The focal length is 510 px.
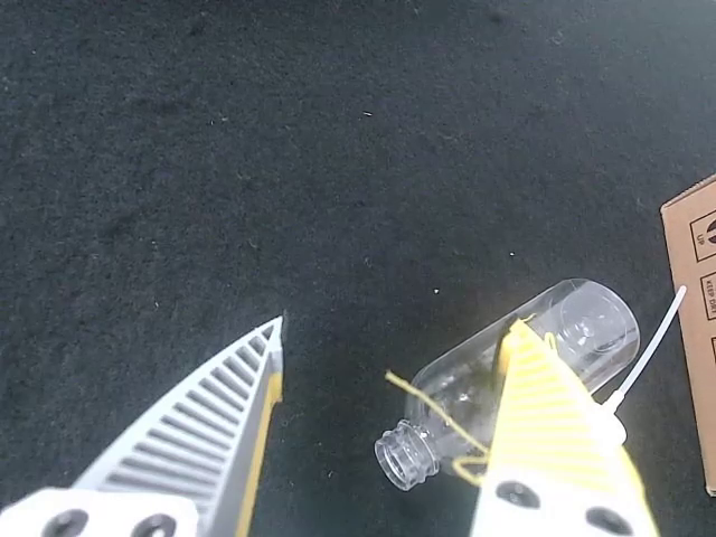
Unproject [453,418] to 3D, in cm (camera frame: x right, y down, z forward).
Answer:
(3.5, 5.0, 16.3)

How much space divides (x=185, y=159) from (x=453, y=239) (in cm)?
12.1

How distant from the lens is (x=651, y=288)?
251 mm

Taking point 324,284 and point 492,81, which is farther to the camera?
point 492,81

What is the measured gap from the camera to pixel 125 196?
0.196m

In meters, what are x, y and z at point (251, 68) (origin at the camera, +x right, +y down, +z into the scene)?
(-0.044, -0.090, 0.238)

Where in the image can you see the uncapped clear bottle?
(459,386)

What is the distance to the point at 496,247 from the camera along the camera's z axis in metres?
0.235

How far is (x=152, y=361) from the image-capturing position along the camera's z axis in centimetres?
17.5

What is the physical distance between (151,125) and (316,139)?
7.0cm

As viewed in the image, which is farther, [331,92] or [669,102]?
[669,102]

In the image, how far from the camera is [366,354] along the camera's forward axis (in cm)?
19.7

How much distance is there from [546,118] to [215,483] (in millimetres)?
262

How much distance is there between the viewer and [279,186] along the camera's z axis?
21.7cm

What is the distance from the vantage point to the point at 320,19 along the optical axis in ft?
0.861

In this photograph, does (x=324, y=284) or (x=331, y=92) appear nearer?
(x=324, y=284)

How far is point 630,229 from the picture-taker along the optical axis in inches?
10.33

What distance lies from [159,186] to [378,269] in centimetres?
9.4
